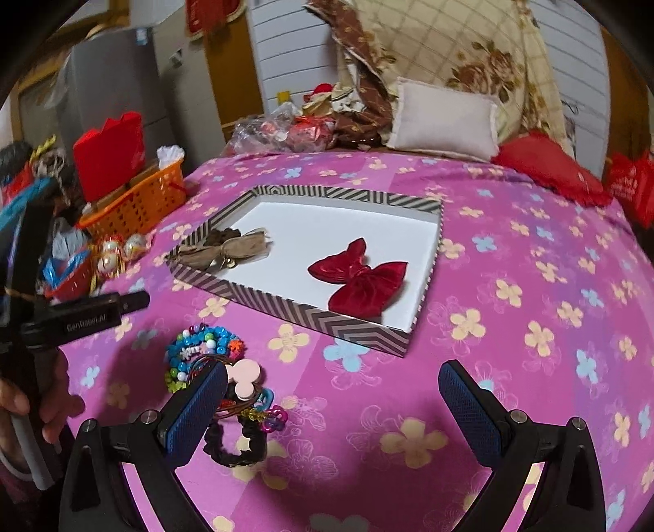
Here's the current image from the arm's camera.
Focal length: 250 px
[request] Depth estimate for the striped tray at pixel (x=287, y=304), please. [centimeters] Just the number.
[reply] 21.0
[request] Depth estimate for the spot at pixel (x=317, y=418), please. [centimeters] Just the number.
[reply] 16.9
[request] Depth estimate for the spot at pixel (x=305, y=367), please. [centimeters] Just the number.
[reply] 20.1
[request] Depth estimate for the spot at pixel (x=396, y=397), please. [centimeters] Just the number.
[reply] 17.2
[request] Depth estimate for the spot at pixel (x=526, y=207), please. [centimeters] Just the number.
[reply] 36.0
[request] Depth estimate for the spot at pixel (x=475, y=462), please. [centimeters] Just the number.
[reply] 12.3
